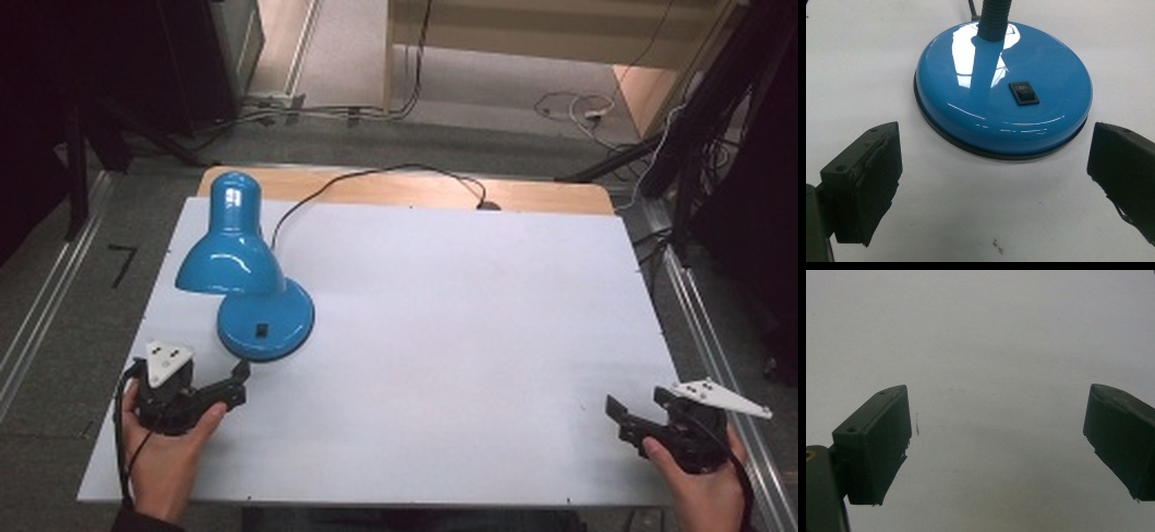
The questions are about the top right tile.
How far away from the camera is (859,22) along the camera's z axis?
0.788ft

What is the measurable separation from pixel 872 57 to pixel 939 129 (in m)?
0.105

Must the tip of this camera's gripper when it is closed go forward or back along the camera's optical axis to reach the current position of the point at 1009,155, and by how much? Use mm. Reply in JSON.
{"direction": "forward", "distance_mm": 46}

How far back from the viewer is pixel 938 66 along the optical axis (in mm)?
175

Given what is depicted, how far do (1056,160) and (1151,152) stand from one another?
9.3 centimetres

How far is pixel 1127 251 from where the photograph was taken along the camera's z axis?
0.440 ft

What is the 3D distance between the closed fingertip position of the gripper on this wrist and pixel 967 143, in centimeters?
4.8

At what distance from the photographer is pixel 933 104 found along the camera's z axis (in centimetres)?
16.0

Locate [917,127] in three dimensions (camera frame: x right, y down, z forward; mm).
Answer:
(-45, -3, 168)

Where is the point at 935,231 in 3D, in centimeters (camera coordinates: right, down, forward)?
(-2.5, 5.5, 12.7)

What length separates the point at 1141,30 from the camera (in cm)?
29.7

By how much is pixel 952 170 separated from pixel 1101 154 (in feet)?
0.290

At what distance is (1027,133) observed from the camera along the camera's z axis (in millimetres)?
153

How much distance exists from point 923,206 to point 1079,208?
3.70 inches

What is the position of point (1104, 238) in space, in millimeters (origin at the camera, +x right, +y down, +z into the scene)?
(70, 61, 137)

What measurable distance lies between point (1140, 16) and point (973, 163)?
12.58 inches

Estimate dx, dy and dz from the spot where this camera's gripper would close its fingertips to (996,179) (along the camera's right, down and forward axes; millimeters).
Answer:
(5, 29, 39)

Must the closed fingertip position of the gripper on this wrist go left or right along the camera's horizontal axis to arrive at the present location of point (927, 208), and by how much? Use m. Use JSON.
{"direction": "left", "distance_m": 0.036}

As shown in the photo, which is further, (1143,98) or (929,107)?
(1143,98)

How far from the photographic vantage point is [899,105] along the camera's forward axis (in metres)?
0.178

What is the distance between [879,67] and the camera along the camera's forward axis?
7.93 inches

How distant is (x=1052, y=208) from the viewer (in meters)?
0.144

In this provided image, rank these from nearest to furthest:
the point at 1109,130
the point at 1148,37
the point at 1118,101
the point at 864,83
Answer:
the point at 1109,130
the point at 864,83
the point at 1118,101
the point at 1148,37

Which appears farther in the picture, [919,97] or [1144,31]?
[1144,31]

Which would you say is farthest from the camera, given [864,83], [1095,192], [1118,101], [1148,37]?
[1148,37]

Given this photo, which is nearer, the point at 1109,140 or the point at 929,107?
the point at 1109,140
